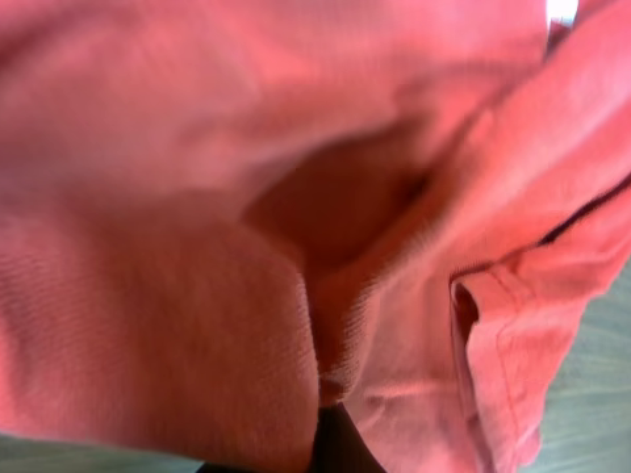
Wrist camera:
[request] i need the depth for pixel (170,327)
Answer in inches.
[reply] 2.8 inches.
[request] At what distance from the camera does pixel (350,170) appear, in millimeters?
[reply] 87 millimeters.
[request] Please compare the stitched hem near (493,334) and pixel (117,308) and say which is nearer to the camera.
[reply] Pixel (117,308).
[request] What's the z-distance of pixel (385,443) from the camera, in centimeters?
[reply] 11.8 centimeters.
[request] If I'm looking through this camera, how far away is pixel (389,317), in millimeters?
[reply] 102 millimeters.
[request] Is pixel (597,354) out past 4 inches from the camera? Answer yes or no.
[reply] Yes.
